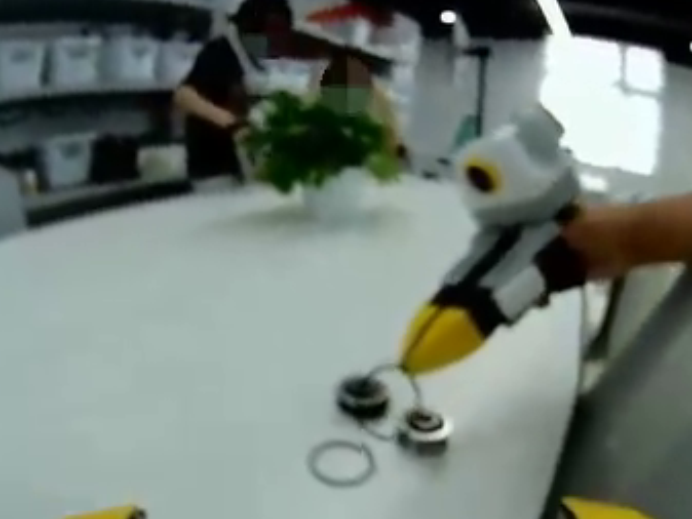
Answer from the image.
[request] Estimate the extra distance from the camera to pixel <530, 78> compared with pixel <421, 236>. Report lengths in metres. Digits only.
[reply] 3.71
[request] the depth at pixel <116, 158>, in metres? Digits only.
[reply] 2.21
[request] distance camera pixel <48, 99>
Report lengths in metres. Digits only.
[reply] 1.81
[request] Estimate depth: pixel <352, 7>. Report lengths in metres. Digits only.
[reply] 3.87
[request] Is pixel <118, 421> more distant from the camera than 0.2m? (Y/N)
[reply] Y
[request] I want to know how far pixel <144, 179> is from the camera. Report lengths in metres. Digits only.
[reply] 2.38
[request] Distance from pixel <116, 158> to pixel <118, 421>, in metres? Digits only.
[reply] 2.33
